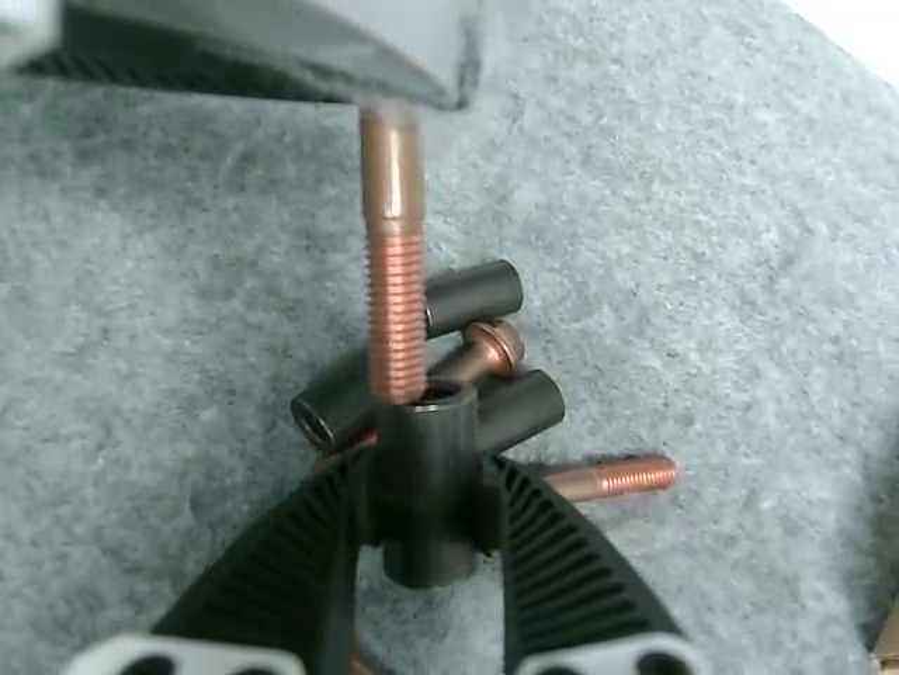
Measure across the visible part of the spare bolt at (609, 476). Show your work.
Actual span ~ 1.0 cm
Edges: (607, 459), (613, 495)
Span in the image = sqrt((613 - 607)**2 + (495 - 459)**2) = 36 px
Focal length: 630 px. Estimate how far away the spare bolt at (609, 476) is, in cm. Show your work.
Depth = focal length * actual span / span in the image = 630 * 1.0 / 36 = 17.5 cm
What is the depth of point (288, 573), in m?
0.089
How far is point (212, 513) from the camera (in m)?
0.151
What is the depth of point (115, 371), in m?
0.163
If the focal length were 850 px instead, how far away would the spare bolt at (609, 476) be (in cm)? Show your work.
Depth = focal length * actual span / span in the image = 850 * 1.0 / 36 = 23.6 cm
